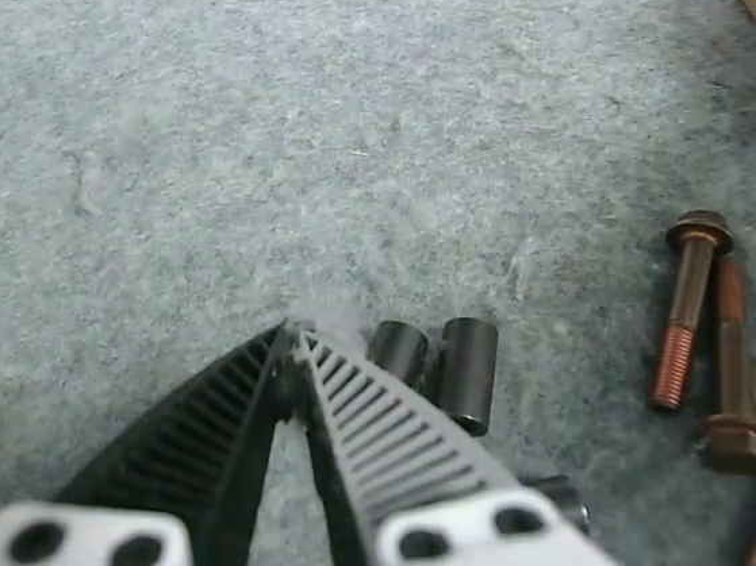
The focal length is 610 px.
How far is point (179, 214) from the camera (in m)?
0.26
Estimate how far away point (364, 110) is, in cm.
29.1
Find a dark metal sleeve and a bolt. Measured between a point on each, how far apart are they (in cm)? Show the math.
Dark metal sleeve: at (399, 346), depth ≈ 19.3 cm
Bolt: at (699, 235), depth ≈ 20.9 cm
Gap across the image ≈ 11.0 cm
Depth gap = 20.9 − 19.3 = 1.6 cm
Total distance = √(gap across the image² + depth gap²) = √(11.0² + 1.6²) = 11.1 cm
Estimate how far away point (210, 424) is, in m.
0.10
